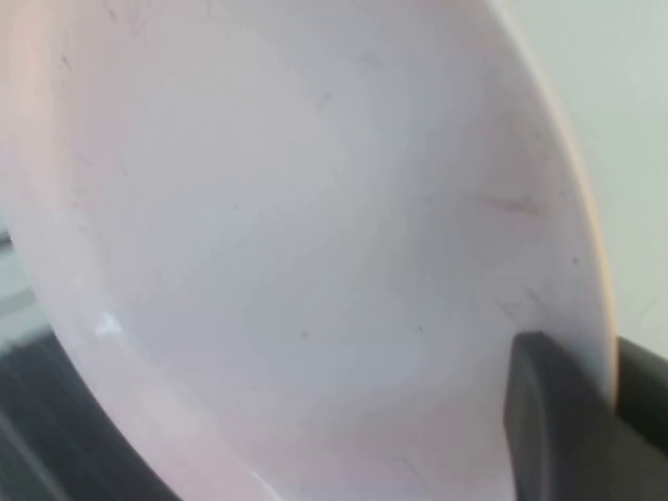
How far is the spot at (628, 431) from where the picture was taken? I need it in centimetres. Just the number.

7.9

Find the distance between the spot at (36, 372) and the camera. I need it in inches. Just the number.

18.8

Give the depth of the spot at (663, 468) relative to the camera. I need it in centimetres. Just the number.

7.1

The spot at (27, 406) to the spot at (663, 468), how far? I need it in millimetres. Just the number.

467

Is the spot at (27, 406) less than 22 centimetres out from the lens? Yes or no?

no

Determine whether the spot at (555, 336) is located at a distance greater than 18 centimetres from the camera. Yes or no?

no

